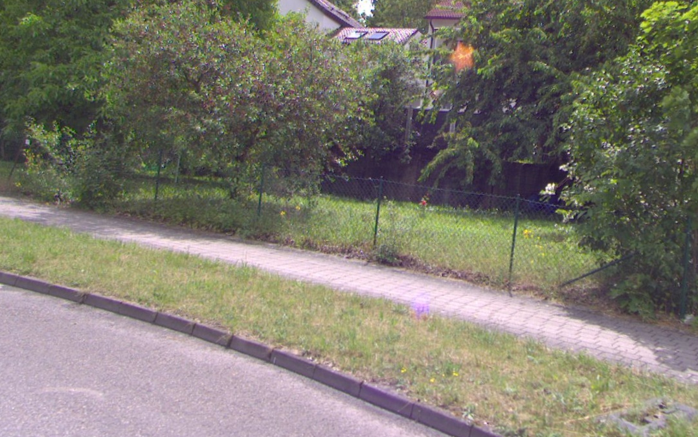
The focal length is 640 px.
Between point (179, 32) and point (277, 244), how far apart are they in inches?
176

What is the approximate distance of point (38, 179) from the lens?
13937 mm

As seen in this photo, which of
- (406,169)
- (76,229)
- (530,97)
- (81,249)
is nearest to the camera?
(81,249)

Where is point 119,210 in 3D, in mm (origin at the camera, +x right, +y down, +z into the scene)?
(-4424, -169, 13010)

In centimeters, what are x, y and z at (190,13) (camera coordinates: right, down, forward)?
(-336, -423, 1403)

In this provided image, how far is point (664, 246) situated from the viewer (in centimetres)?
770

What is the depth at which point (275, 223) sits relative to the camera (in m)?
11.7

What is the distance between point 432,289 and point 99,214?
24.0 feet

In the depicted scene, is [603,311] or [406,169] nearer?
[603,311]

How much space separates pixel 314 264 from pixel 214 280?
222cm

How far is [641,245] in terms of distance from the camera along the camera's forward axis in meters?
7.88

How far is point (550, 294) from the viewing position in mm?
8554

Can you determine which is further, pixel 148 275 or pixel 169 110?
pixel 169 110

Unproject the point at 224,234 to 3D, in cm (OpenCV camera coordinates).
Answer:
(-221, 26, 1182)

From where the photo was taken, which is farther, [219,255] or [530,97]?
[530,97]

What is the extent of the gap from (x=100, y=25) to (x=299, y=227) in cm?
1066

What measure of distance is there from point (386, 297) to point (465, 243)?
4.17 metres

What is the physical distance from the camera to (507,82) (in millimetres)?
17359

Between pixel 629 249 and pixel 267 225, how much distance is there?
241 inches

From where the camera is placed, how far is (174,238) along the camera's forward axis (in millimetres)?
10546

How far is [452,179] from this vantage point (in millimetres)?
24969

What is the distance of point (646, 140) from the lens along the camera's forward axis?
777 centimetres

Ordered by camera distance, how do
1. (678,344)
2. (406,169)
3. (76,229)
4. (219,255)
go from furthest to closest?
(406,169)
(76,229)
(219,255)
(678,344)
